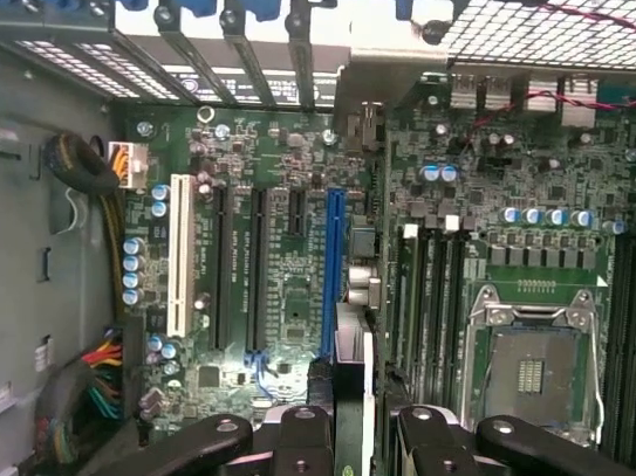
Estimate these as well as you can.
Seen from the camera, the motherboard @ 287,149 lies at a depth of 25 cm.
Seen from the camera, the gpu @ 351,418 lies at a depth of 13 cm.
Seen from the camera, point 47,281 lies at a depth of 20 cm.
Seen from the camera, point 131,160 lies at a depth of 23 cm.
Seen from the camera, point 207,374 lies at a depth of 26 cm.
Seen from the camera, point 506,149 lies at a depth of 25 cm.
